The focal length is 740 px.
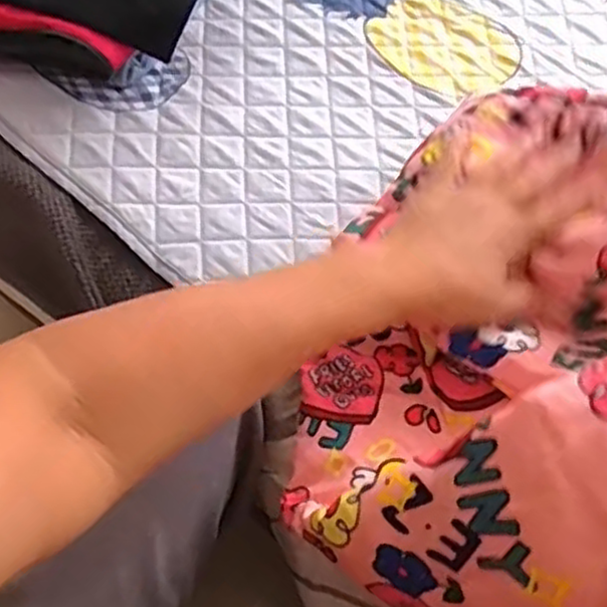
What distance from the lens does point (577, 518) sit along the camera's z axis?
31.8 cm

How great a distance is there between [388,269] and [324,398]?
12.3 centimetres

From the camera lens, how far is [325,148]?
67.7 centimetres

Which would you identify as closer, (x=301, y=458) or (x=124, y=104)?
(x=301, y=458)

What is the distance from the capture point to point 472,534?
348 mm

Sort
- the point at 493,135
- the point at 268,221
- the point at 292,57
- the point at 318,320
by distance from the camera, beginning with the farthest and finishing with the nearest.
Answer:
the point at 292,57, the point at 268,221, the point at 493,135, the point at 318,320

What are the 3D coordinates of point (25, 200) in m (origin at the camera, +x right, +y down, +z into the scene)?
(-0.245, -0.090, 0.644)

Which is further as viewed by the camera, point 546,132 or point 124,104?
point 124,104

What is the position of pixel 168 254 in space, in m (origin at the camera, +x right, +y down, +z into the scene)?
(-0.114, -0.040, 0.618)

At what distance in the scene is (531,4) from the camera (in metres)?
0.774

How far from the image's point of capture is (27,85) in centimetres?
70.2

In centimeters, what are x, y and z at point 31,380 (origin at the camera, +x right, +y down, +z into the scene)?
(-12.3, 3.5, 32.7)

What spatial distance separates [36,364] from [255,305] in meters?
0.114

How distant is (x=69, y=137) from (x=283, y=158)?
7.65 inches

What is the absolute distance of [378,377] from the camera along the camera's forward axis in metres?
0.526

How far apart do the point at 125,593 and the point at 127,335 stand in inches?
7.77

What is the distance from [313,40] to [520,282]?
14.51 inches

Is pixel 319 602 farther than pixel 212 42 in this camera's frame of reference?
No

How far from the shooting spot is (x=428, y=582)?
376mm

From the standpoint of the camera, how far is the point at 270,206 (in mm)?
643

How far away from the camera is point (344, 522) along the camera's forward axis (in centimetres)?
39.4

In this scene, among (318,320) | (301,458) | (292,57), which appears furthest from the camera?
(292,57)

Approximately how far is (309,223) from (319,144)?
0.275 feet
